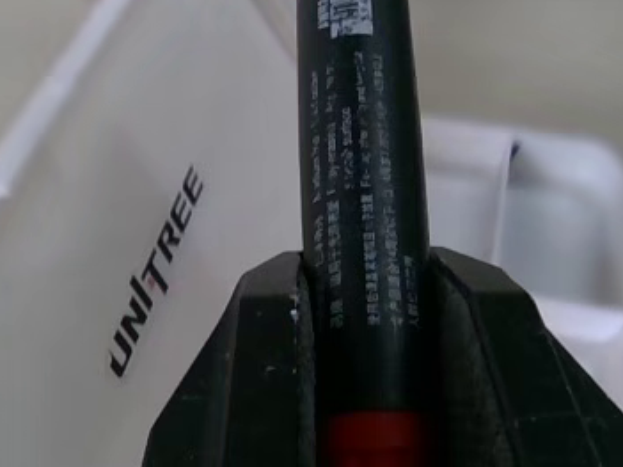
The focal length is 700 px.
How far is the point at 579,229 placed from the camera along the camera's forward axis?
0.218m

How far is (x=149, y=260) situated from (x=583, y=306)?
12.4 centimetres

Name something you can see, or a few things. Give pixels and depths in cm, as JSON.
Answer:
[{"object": "marker", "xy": [346, 93], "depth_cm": 9.7}]

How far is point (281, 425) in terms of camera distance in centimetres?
6.1

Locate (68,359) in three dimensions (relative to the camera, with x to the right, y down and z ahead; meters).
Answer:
(-0.045, 0.023, 0.129)

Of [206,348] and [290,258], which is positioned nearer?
[206,348]

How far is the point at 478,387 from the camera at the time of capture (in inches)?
2.74

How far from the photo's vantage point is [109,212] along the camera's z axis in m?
0.141

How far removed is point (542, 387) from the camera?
0.216 ft

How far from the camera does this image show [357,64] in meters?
0.098

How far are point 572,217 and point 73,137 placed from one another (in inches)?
6.08

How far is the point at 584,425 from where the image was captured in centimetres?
6.3

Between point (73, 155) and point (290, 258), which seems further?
point (73, 155)

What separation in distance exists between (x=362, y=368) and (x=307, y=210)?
0.077ft

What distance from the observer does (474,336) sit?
73 mm

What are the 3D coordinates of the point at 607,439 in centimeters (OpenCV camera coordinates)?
(2.6, 1.8, 6.2)

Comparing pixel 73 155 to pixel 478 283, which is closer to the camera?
pixel 478 283

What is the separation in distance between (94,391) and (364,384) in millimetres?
72
